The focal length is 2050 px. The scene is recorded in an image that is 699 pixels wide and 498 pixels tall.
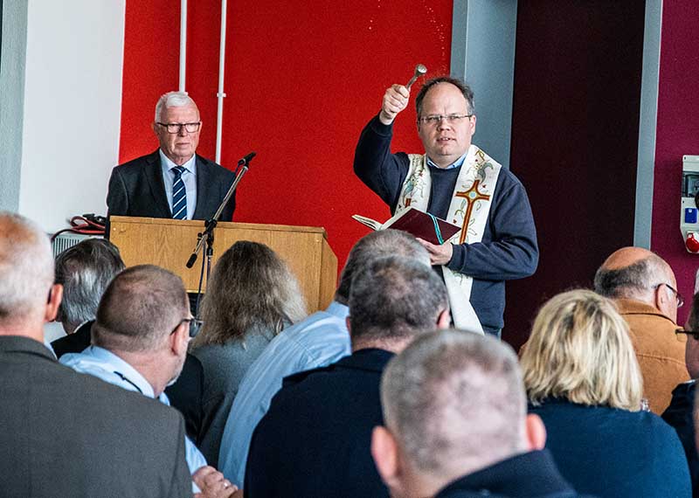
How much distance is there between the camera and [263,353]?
5459mm

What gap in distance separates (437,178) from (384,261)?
13.0ft

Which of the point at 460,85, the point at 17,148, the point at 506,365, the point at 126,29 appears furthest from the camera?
the point at 126,29

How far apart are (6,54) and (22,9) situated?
0.25 metres

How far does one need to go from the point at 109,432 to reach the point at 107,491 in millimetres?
113

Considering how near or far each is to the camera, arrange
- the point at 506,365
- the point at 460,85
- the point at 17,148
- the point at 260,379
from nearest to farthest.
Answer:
the point at 506,365 < the point at 260,379 < the point at 460,85 < the point at 17,148

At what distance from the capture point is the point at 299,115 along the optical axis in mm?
11970

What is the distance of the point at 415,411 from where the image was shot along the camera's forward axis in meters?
2.31

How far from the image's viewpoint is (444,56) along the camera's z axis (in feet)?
36.8

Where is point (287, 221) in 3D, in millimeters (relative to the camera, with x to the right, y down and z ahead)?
(-358, -160, 11911)

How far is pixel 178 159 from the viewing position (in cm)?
949

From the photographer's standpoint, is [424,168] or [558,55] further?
[558,55]

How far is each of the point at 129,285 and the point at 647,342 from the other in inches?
78.2

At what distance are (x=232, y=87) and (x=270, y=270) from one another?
242 inches

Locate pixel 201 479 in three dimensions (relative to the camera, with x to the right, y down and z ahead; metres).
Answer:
(-0.36, 0.56, 4.98)

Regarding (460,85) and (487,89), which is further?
(487,89)

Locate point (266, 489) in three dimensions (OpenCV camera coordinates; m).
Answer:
(-0.16, 0.48, 4.09)

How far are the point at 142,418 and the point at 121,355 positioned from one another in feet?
2.22

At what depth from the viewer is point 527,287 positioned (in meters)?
11.7

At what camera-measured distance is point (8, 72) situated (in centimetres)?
983

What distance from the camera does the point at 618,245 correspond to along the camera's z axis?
430 inches

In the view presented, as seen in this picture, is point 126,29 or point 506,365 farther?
point 126,29

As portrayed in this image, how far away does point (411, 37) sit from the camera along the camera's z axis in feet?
37.4
